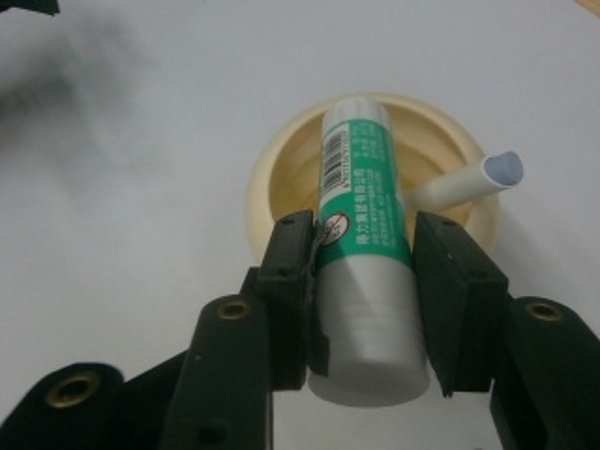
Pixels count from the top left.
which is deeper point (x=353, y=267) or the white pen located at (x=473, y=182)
the white pen located at (x=473, y=182)
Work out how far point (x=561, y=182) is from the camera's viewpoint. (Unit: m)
0.24 metres
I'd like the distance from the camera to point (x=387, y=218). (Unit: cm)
10 centimetres
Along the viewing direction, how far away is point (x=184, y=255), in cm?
26 centimetres
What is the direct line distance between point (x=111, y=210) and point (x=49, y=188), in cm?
5 centimetres
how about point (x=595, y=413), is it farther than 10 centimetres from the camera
nope
